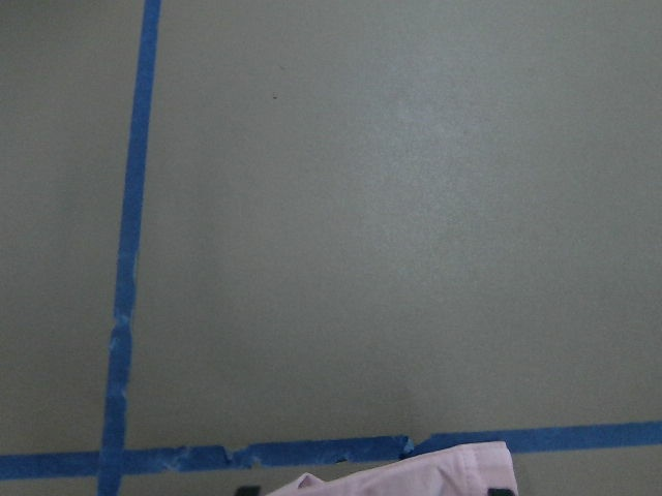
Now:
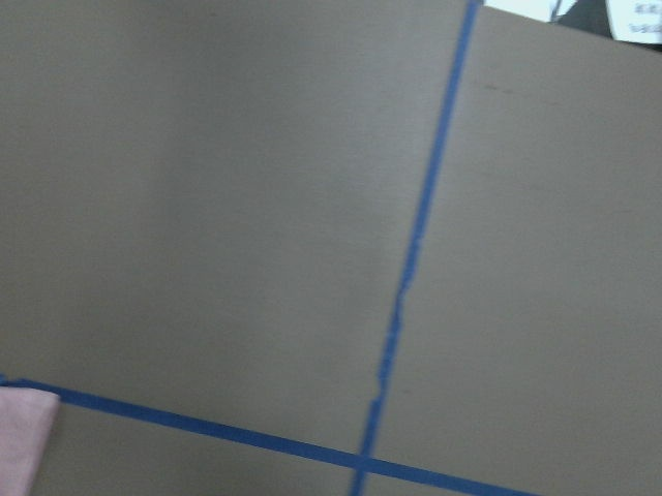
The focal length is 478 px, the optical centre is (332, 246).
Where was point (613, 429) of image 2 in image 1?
out of view
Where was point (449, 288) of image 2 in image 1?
out of view
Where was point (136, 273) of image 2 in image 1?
[468, 239]
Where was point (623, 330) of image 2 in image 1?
out of view
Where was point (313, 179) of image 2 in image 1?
[628, 74]
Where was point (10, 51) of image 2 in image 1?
[192, 16]
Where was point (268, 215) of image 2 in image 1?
[598, 127]
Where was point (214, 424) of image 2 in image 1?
out of view
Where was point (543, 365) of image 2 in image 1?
out of view
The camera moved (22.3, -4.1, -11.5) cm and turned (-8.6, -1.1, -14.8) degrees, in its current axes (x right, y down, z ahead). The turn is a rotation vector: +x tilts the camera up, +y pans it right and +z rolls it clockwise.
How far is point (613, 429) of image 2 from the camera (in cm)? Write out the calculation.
Same point in image 1: out of view, so can't triangulate
Depth by eye ≈ 36.2 cm
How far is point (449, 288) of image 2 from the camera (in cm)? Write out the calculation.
Same point in image 1: out of view, so can't triangulate
Depth by eye ≈ 37.3 cm
